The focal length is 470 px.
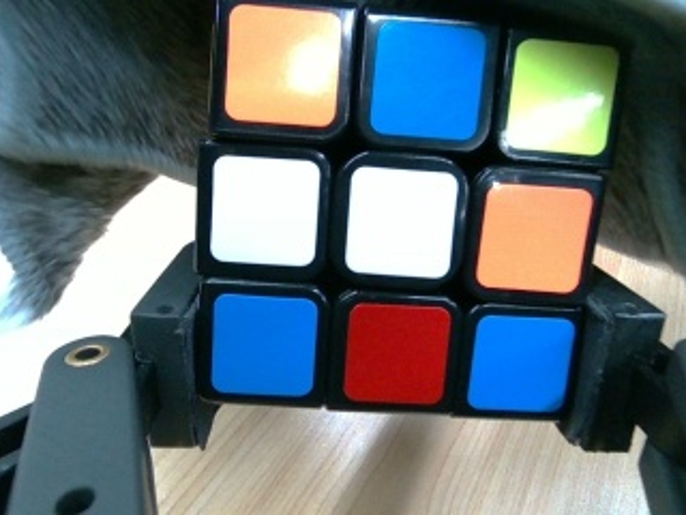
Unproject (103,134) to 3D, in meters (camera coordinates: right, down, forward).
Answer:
(-0.054, -0.028, 0.102)

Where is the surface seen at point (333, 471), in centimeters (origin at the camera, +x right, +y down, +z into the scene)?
(-0.4, 7.6, 16.6)

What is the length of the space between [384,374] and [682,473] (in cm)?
4.4

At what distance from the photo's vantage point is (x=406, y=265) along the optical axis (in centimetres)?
7.6

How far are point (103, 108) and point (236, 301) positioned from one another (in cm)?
5.8

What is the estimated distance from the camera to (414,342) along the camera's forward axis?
79 millimetres

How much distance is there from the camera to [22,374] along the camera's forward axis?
18.5cm

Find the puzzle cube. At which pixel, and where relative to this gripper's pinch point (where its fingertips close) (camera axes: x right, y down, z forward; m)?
(399, 202), offset (0.004, -0.016, -0.040)

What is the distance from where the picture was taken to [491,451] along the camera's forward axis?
177mm

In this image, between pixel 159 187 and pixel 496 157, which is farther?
pixel 159 187

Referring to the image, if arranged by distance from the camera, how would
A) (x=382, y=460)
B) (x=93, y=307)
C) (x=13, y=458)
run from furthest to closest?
1. (x=93, y=307)
2. (x=382, y=460)
3. (x=13, y=458)

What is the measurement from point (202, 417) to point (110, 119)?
68mm

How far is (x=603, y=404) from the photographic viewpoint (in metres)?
0.079

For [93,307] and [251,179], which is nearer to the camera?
[251,179]

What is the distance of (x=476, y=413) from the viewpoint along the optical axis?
82mm

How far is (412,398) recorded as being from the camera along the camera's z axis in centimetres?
8.2

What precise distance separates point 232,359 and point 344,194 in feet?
0.111

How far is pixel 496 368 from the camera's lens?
0.081 metres
